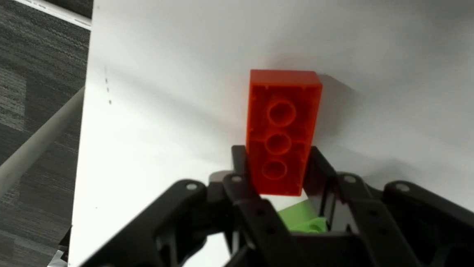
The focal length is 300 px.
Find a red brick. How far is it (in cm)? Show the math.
Pixel: (282, 131)
Edges: (246, 130), (313, 134)
Apparent size = sqrt((313 - 246)**2 + (134 - 130)**2) = 67 px
Physical size ~ 3.2 cm
Distance from the camera = focal length * physical size / apparent size = 300 * 3.2 / 67 = 14.3 cm
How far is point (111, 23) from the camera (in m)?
0.169
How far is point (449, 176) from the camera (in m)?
0.192
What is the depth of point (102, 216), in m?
0.274
